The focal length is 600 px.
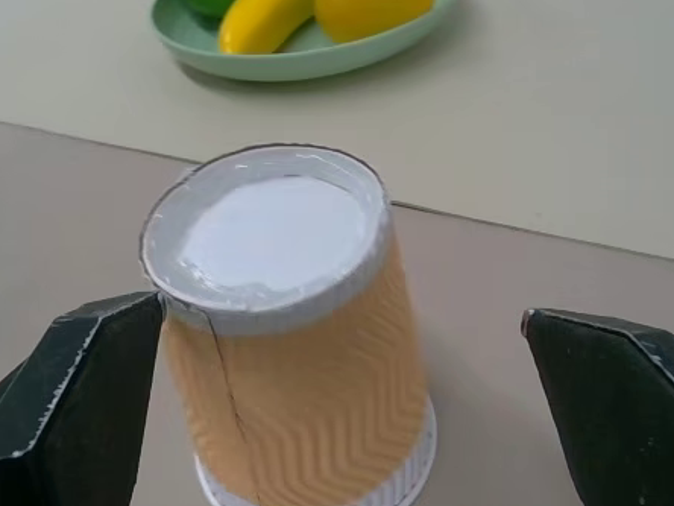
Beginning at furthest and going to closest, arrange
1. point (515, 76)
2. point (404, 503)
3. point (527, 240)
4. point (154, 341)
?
point (515, 76)
point (527, 240)
point (404, 503)
point (154, 341)

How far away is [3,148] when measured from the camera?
1.073 feet

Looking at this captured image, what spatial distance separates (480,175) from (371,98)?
0.282 feet

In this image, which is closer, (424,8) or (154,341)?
(154,341)

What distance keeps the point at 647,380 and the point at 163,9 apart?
0.398 metres

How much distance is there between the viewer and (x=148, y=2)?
46.8 cm

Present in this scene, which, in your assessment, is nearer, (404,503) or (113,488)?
(113,488)

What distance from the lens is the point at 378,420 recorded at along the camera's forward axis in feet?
0.441

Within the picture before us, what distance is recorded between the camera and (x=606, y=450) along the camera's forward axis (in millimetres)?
80

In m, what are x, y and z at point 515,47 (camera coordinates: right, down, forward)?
(0.098, -0.113, 0.342)

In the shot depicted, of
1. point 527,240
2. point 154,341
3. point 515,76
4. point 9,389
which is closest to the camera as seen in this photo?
point 9,389

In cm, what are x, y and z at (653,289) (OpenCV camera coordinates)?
(10.5, 1.2, 20.4)

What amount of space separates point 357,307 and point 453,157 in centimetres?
16.8

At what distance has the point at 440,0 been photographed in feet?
1.144

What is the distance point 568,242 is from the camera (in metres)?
0.224

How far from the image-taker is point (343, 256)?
4.54 inches

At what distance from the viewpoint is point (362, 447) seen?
13.4 centimetres

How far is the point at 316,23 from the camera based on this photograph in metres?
0.377

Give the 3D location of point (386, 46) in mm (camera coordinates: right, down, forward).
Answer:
(26, -110, 328)

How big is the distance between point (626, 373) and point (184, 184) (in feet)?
0.312

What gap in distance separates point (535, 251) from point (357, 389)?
12.1cm

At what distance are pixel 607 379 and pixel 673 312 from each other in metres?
0.135

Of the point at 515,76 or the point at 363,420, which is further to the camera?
the point at 515,76
